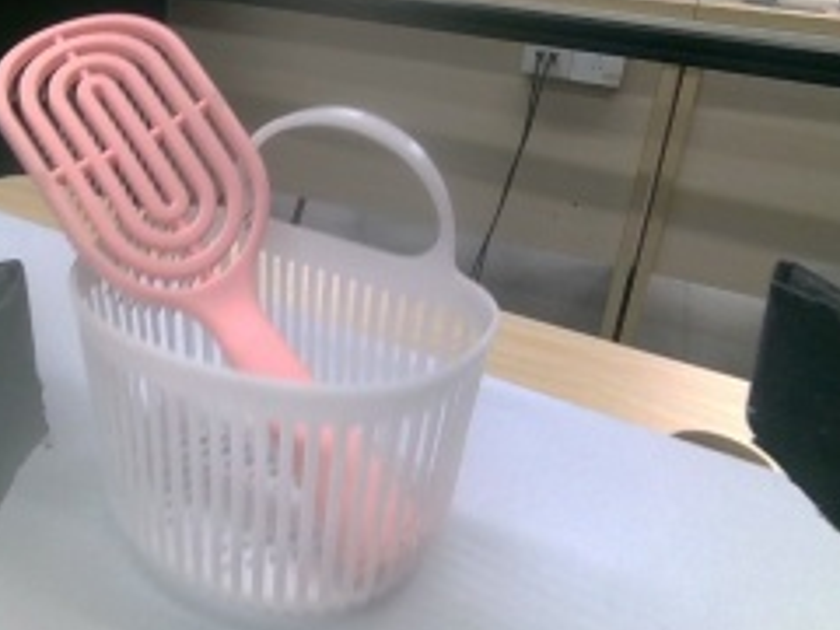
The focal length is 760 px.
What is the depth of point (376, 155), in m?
1.573
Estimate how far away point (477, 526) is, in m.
0.276
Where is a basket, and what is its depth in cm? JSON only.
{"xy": [278, 477], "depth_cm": 20.9}
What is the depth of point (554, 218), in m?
1.446
